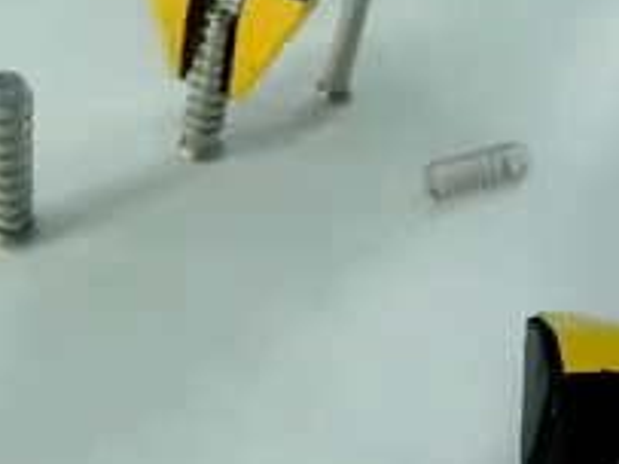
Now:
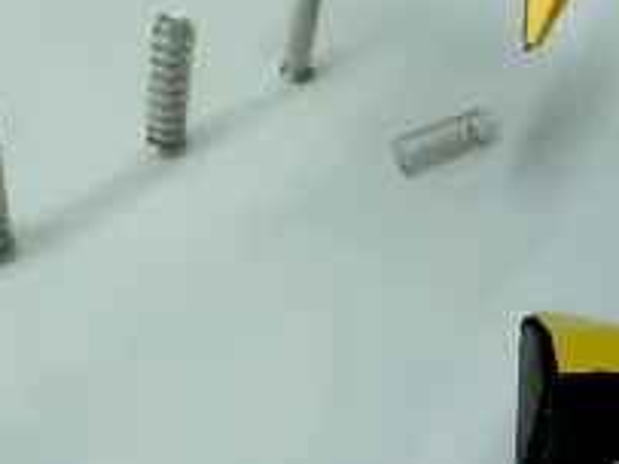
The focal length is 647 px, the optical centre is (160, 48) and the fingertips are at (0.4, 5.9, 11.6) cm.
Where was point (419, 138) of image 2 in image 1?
[451, 166]
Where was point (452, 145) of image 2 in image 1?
[484, 175]
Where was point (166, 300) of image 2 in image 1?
[186, 300]
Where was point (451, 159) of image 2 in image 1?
[481, 190]
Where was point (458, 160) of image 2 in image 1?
[489, 191]
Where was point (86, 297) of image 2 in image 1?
[105, 289]
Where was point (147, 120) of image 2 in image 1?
[183, 126]
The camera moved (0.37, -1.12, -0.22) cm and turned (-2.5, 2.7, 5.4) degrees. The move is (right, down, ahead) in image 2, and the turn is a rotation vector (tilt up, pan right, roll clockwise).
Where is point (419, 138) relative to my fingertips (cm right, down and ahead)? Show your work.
In image 1: (451, 166)
Lens distortion: large, but it has little effect on this depth
Corrected for the turn = (451, 166) rotated by (2.5, -2.7, -5.4) degrees = (422, 109)
Disparity in y = 109 - 138 = -29 px
Pixels from centre = 109 - 48 = 61 px
Depth = (focal length * move down - pixels from centre * move ahead) / disparity = (647 * (-1.12) - 61 * (-0.22)) / (-29) = (-724.64 - (-13.42)) / (-29) = -711.22 / (-29) = 24.5 cm
Right of the camera ~ 10.5 cm
Down from the camera ~ 3.7 cm
From the fingertips = (right, down, depth) - fingertips = (10.5, 3.7, 24.5) - (0.4, 5.9, 11.6) = (10.1, -2.2, 12.9) cm
Between the fingers? no
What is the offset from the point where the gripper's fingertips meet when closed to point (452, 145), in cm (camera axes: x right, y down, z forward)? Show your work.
In image 1: (484, 175)
Lens distortion: too large to triangulate
Estimated depth ~ 25.3 cm
Right of the camera ~ 12.4 cm
Down from the camera ~ 4.1 cm
From the fingertips = (right, down, depth) - fingertips = (12.4, 4.1, 25.3) - (0.4, 5.9, 11.6) = (12.0, -1.8, 13.7) cm
Between the fingers? no
